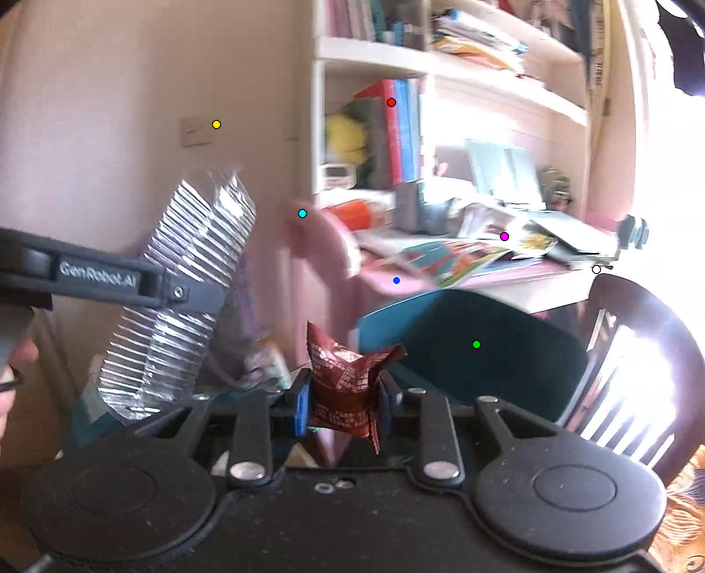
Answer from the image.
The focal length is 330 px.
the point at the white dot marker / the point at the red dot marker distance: 24 inches
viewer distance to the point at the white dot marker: 23 inches
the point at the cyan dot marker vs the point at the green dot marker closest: The point at the green dot marker
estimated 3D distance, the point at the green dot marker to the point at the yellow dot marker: 32 inches
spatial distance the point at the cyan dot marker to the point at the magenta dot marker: 17 inches
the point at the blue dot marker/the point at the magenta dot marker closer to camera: The point at the blue dot marker
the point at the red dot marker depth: 26 inches
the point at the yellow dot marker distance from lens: 29 inches
